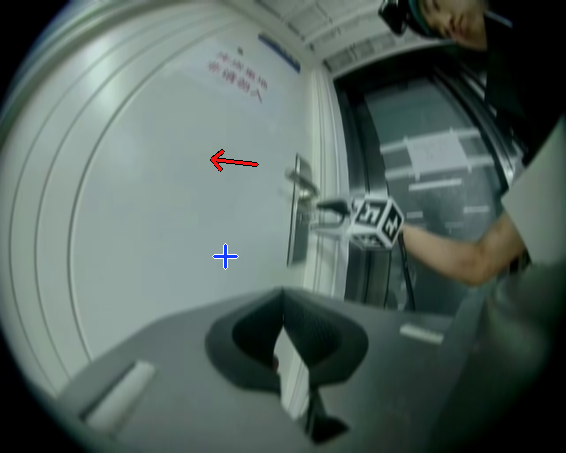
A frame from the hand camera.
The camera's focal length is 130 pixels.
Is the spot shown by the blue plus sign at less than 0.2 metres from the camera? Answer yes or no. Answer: No
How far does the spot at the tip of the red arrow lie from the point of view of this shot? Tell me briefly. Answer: Depth: 0.223 metres.
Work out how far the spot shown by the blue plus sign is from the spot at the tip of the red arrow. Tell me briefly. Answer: 0.188 metres or so.
